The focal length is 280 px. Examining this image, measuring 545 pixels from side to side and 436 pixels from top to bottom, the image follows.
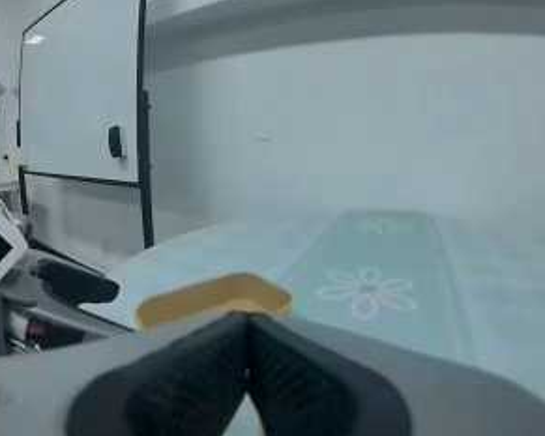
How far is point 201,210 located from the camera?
1246 mm

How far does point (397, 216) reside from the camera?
87.1 centimetres

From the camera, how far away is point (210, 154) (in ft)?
3.804

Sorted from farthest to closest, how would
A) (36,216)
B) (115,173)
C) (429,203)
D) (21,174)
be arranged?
(36,216) > (21,174) > (115,173) > (429,203)

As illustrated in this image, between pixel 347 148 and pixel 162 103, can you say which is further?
pixel 162 103

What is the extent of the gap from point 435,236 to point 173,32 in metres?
1.295

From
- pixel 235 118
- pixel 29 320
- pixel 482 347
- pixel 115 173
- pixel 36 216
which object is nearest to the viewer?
pixel 29 320

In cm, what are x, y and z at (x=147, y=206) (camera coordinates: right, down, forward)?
(-43.3, -3.1, 92.5)

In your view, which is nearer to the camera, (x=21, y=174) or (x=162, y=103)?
(x=162, y=103)

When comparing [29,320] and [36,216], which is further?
[36,216]

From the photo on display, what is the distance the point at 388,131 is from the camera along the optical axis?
34.33 inches

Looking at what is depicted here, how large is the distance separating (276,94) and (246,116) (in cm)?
15.1

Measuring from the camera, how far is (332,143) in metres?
0.954

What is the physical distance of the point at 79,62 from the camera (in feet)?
3.092

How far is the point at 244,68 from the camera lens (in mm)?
1006

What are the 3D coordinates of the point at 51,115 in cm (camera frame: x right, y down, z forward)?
(-109.8, -48.2, 110.2)

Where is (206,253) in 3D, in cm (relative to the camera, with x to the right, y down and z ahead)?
(-13.5, 7.6, 58.0)

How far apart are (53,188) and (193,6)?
1.758m

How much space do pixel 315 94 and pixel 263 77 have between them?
0.723 feet

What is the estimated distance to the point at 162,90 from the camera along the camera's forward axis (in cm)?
118.8

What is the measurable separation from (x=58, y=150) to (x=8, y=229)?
4.513 ft

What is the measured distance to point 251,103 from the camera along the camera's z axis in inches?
40.59

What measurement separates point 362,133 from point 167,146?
34.34 inches
